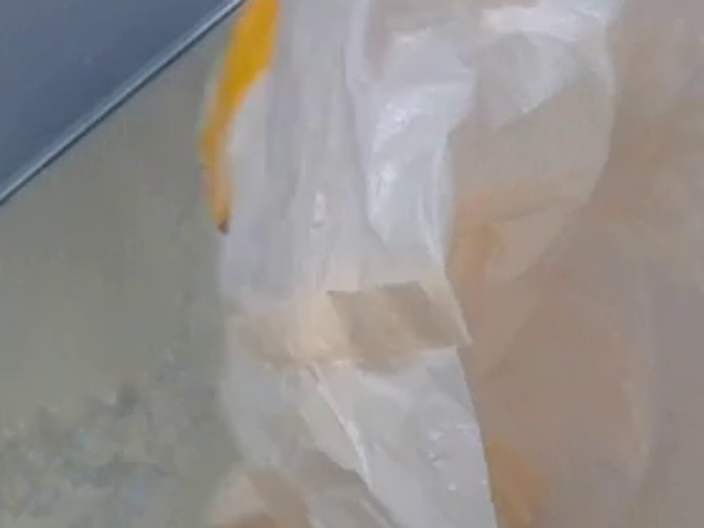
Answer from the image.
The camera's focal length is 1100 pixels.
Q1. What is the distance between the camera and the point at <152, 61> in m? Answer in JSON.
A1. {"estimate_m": 0.719}

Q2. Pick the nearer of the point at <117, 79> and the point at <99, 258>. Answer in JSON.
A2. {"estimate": "point at <99, 258>"}

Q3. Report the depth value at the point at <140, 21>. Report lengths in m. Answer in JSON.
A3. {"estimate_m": 0.728}

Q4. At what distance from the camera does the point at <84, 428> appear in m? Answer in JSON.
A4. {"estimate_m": 0.568}

